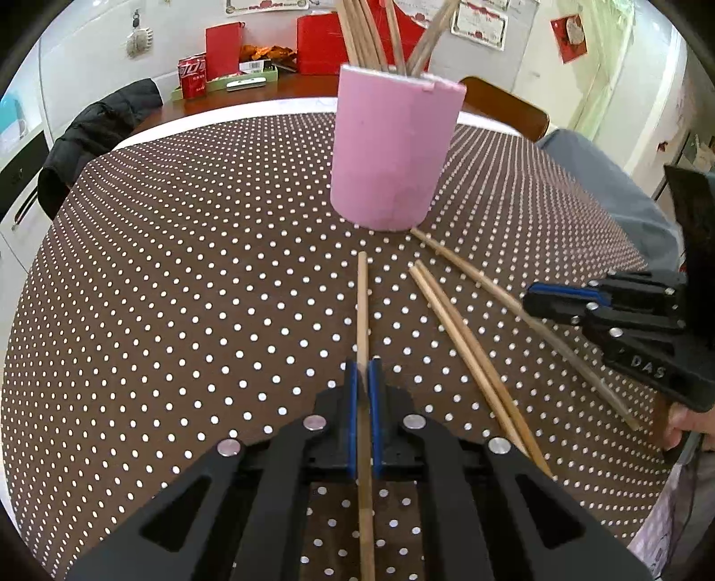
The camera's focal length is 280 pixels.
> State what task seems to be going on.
Wooden sticks seem to be getting picked up from the table, probably to go in the pink cup.
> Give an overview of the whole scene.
A table is covered with a dark brown cloth with white dots, and a pink cup full of wooden sticks stands on it with several loose sticks nearby. A black gripper with blue-edged jaws extends from the bottom of the view, and a similar device is held by a hand at the right. In the background are a red can, other red items, a dark jacket and papers on a pale wall.
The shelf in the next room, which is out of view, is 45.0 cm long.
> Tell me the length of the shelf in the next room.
The shelf in the next room is 45.0 cm long.
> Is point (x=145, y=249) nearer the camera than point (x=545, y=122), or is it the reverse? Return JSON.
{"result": "point (x=145, y=249)"}
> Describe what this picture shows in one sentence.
A black gripper reaches over a table with a brown, white-dotted cloth, where wooden sticks lie near a pink cup holding more sticks.
